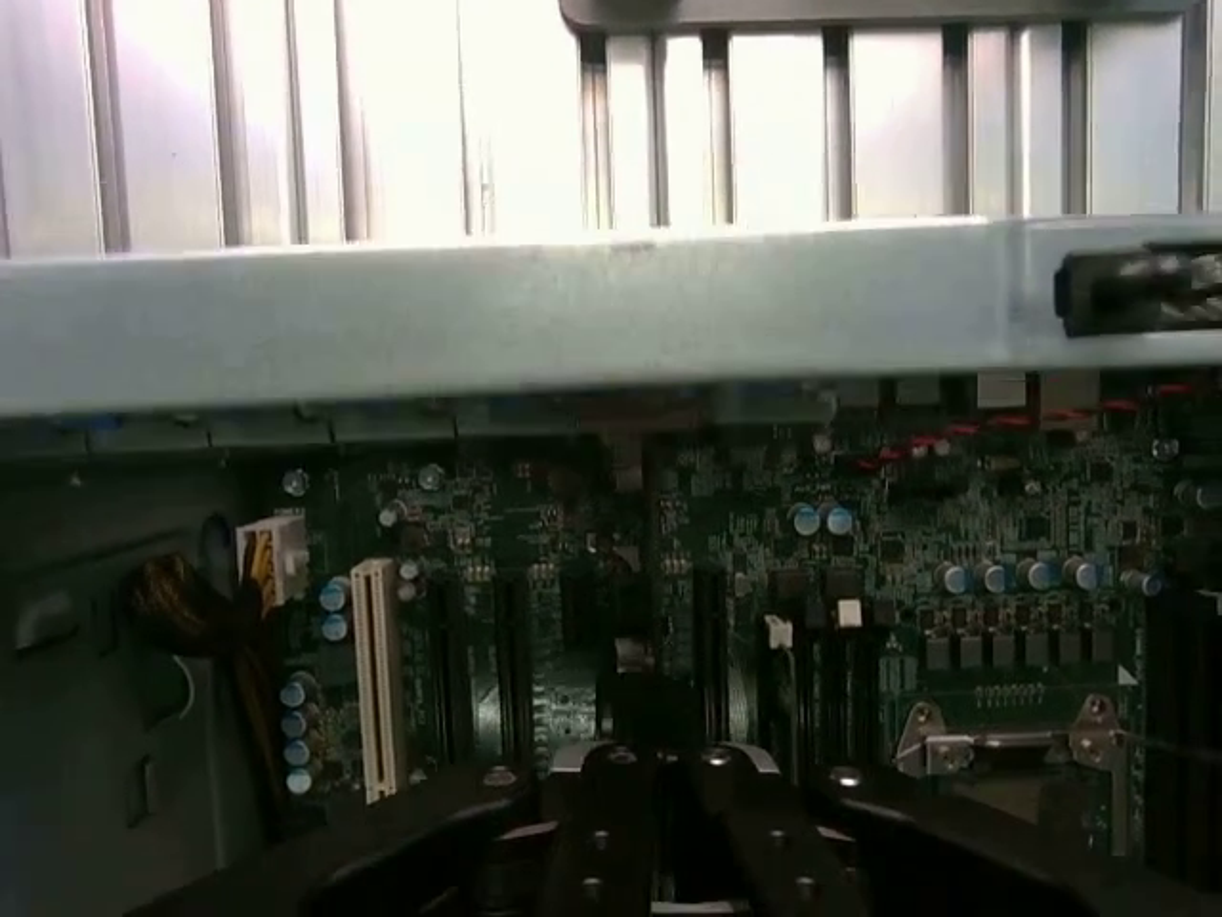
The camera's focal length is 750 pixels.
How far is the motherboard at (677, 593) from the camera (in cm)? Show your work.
Physical size ≈ 26.3 cm
Edge pixels: (311, 576), (1144, 616)
Size in pixels = √((1144 − 311)² + (616 − 576)²) = 834 px
Depth = focal length × physical size / size in pixels = 750 × 26.3 / 834 = 23.7 cm
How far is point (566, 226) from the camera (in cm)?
24.5
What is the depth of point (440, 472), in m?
0.230
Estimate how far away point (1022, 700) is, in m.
0.237
